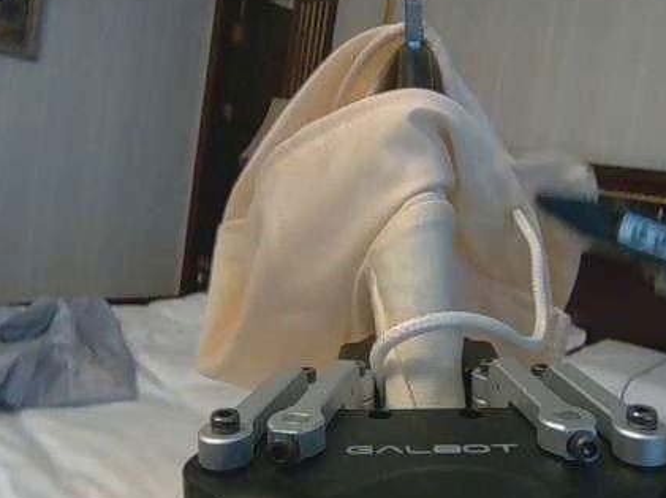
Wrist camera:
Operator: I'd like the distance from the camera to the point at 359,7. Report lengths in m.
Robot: Around 2.83 metres.
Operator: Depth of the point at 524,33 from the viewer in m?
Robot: Around 2.18 metres.
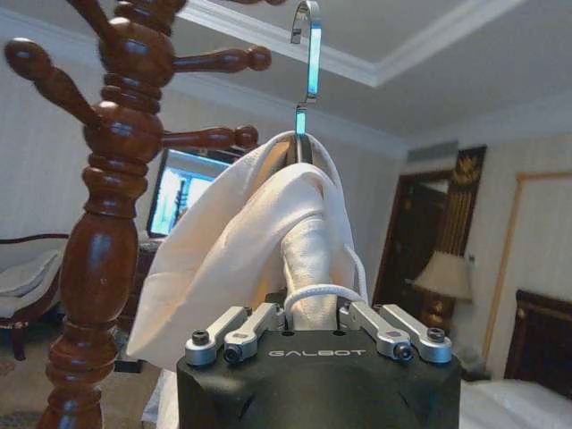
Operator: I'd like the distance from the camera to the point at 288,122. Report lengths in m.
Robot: Around 3.58 metres.
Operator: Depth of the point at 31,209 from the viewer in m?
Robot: Around 2.95 metres.
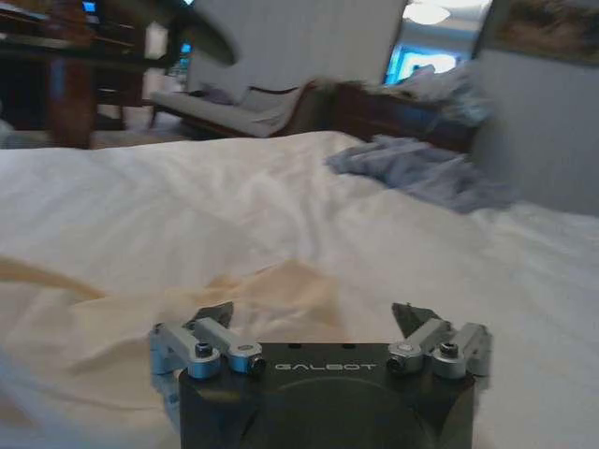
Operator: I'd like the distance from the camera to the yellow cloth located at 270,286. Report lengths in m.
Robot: Around 0.35 metres.
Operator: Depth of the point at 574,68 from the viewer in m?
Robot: Around 2.69 metres.
